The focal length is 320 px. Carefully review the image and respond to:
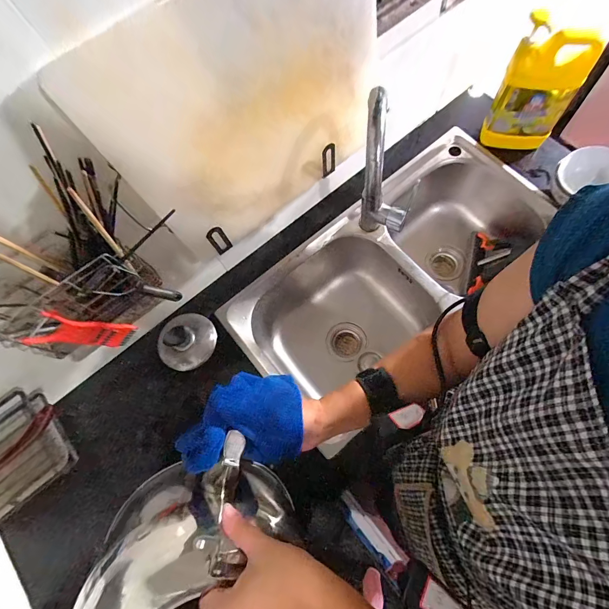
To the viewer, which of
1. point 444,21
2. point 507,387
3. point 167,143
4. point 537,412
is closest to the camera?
point 537,412

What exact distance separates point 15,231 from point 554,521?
62.6 cm

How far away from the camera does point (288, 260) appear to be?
2.403 feet

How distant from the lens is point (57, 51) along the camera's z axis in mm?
361

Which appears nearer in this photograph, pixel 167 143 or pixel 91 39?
pixel 91 39

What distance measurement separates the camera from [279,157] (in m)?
0.578

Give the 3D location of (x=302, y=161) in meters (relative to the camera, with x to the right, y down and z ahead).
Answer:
(0.001, -0.253, 0.613)

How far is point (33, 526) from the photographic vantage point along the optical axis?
0.615 metres

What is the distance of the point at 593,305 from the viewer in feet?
0.628

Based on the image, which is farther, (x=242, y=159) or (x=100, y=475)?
(x=100, y=475)

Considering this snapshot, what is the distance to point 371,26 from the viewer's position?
52.1 cm

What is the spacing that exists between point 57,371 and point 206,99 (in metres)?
0.575

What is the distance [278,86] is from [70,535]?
86.1 cm

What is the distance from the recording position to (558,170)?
66.3cm

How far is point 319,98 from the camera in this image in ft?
1.800

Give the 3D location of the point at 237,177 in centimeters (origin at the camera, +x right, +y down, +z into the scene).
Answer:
(-10.2, -19.9, 55.1)

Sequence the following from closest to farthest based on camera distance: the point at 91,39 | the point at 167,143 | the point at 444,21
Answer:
the point at 91,39, the point at 167,143, the point at 444,21

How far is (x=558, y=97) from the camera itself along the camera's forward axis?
2.043ft

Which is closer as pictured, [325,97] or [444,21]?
[325,97]

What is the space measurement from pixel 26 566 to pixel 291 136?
0.910m

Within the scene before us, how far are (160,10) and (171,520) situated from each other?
0.535 meters

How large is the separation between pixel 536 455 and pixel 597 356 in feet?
0.269

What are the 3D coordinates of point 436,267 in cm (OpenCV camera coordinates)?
(38.3, -9.9, 90.4)
